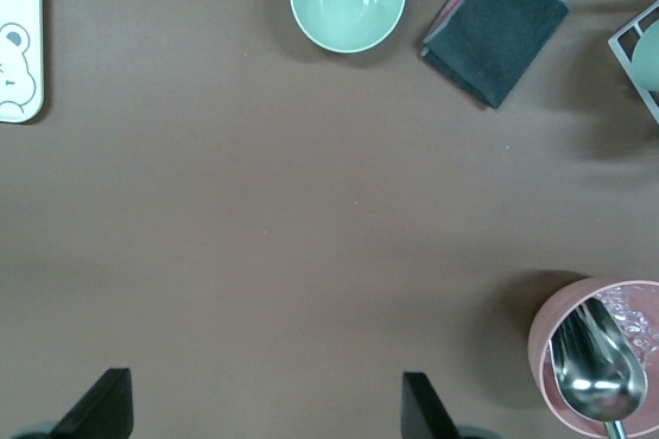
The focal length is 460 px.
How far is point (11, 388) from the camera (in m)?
0.606
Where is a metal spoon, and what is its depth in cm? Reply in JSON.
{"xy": [600, 374], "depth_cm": 53.4}
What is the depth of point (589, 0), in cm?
51.7
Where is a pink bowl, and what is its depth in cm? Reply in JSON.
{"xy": [650, 297], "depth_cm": 53.7}
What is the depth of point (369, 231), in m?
0.569
